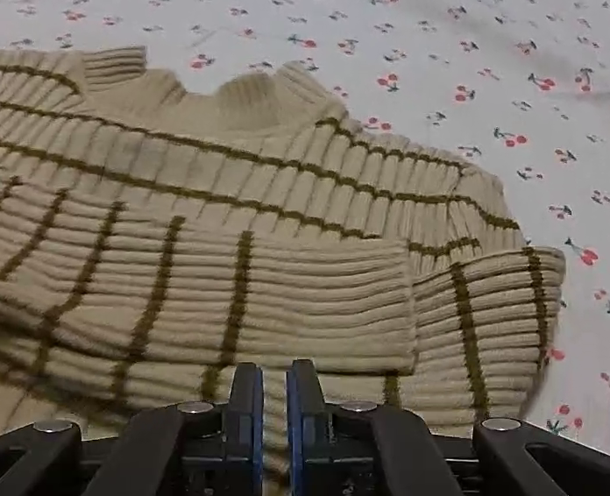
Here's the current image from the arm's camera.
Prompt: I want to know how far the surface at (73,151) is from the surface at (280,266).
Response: ~12.7cm

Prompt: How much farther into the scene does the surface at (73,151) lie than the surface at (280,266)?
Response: ~5.6cm

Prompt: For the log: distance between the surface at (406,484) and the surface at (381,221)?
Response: ~21.2cm

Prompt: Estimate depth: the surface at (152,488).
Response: ~7.2cm

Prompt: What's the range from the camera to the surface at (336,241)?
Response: ~27.5cm

